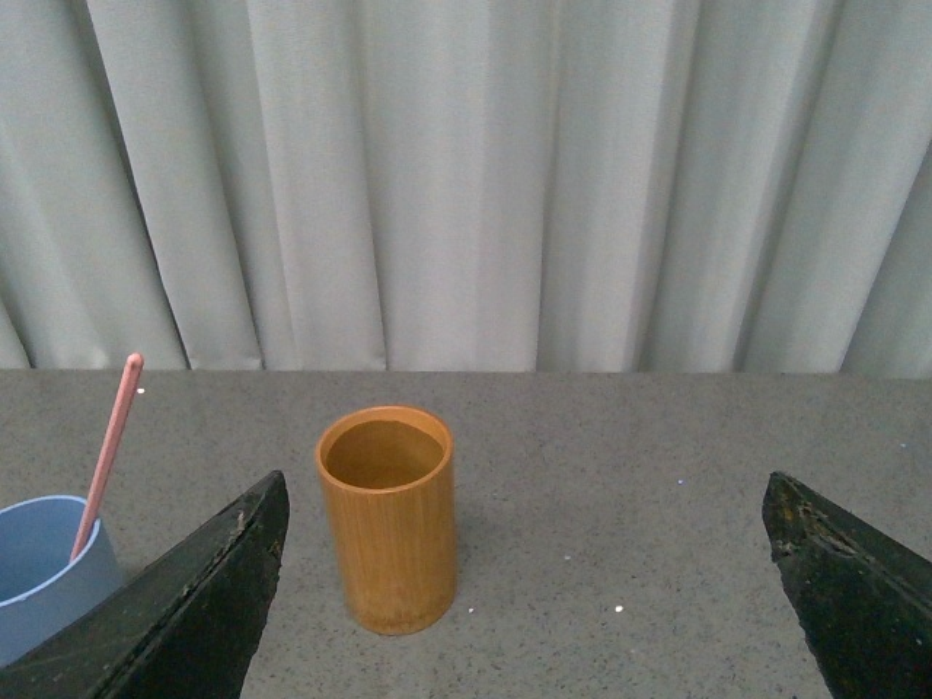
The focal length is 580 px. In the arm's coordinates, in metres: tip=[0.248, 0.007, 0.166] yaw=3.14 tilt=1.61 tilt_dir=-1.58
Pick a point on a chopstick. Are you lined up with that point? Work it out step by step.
Chopstick: pixel (109, 452)
Spot straight below the gripper: below the image
Error right in the image ≈ -0.186 m
Error up in the image ≈ 0.151 m
Image right, in the arm's axes = (cos(yaw), sin(yaw)) = (cos(3.14), sin(3.14)) = (-1.000, 0.002)
Image up, in the arm's axes = (-sin(yaw), cos(yaw)) = (-0.002, -1.000)
Move = error right × image right + error up × image up = -0.186 × (-1.000, 0.002) + 0.151 × (-0.002, -1.000) = (0.186, -0.151) m
Target = tip + move = (0.248, 0.007) + (0.186, -0.151) = (0.434, -0.144) m
Distance to move = √(0.186² + (-0.151)²) = 0.240 m
Lined up (within 0.02 m)? 0.240 ≥ 0.02, so no
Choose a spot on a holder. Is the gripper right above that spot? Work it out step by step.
Holder: pixel (386, 516)
Spot straight below the gripper: below the image
Error right in the image ≈ -0.057 m
Error up in the image ≈ 0.167 m
Image right, in the arm's axes = (cos(yaw), sin(yaw)) = (cos(3.14), sin(3.14)) = (-1.000, 0.002)
Image up, in the arm's axes = (-sin(yaw), cos(yaw)) = (-0.002, -1.000)
Move = error right × image right + error up × image up = -0.057 × (-1.000, 0.002) + 0.167 × (-0.002, -1.000) = (0.057, -0.167) m
Target = tip + move = (0.248, 0.007) + (0.057, -0.167) = (0.305, -0.160) m
Distance to move = √(0.057² + (-0.167)²) = 0.176 m
Lined up (within 0.02 m)? 0.176 ≥ 0.02, so no
